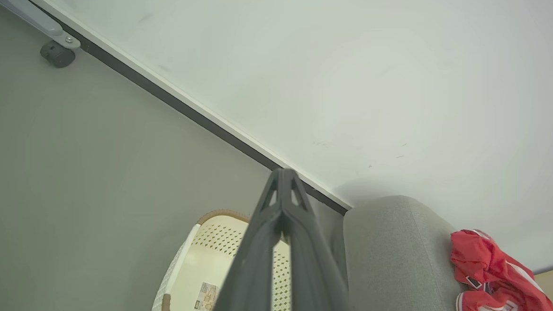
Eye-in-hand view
### So how far away from us is the basket seen at (185, 277) in this picture (millimeters)?
458 mm.

### Checking: how far is the spot at (482, 189) from my camera right now (millimeters)?
740 mm.

### As seen in the photo, which lies farther from the camera: the spot at (493, 7) or the spot at (412, 187)?
The spot at (412, 187).

### Tell me how far into the scene the spot at (127, 132) sits, measured from the camera. Use millimeters.
560 mm.

### Find the depth of the spot at (60, 135). Use millimeters.
460 mm.

